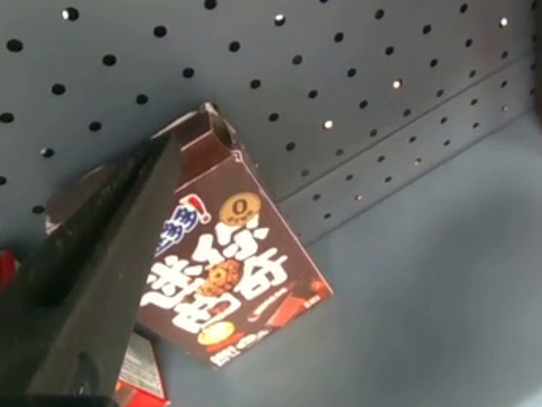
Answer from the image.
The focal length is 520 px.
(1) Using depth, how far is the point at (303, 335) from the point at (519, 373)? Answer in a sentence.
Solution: It comes to 134 mm.
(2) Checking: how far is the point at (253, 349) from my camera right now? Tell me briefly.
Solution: About 354 mm from the camera.
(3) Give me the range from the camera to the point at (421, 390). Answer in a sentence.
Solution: It's 293 mm away.
